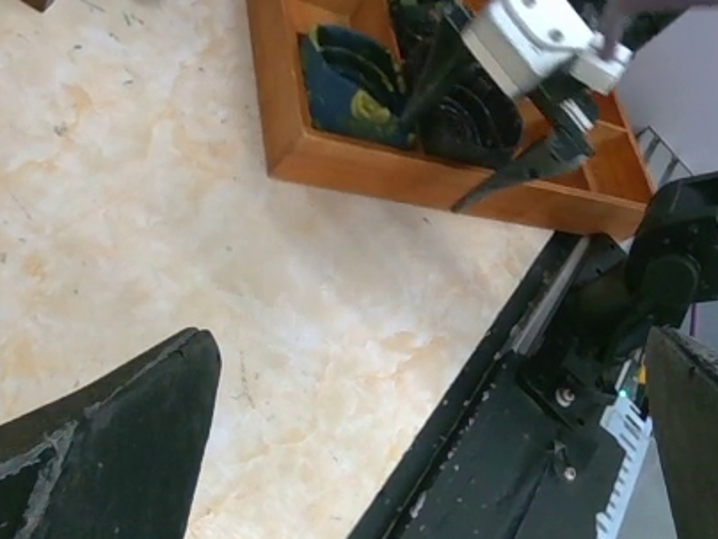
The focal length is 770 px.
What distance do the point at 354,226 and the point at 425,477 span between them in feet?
0.549

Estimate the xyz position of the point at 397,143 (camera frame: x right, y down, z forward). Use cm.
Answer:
(2.6, -8.4, 51.0)

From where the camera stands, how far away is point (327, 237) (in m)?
0.496

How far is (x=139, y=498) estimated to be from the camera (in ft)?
0.371

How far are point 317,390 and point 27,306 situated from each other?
0.509 feet

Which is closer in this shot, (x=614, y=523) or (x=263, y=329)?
(x=263, y=329)

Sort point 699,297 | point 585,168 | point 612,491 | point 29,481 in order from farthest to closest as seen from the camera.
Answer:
point 585,168 > point 612,491 > point 699,297 > point 29,481

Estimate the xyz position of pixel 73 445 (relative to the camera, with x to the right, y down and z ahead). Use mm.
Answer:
(-33, 21, 94)

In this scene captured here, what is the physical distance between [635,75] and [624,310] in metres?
0.362

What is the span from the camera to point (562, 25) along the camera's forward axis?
0.340 metres

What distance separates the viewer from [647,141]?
2.580 feet

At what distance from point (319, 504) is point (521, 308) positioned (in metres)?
0.229

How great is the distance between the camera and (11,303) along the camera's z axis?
1.232 feet

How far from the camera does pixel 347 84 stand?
483 mm

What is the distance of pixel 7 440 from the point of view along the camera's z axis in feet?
0.315

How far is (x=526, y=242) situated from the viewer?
600mm

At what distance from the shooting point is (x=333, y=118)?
1.607ft

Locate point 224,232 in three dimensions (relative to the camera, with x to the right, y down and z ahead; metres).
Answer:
(-0.077, -0.022, 0.457)

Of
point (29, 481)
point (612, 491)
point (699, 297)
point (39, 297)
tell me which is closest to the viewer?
point (29, 481)

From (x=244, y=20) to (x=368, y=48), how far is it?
0.317 feet

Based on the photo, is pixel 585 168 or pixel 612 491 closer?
pixel 612 491

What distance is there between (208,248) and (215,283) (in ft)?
0.073

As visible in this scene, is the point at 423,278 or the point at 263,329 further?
the point at 423,278
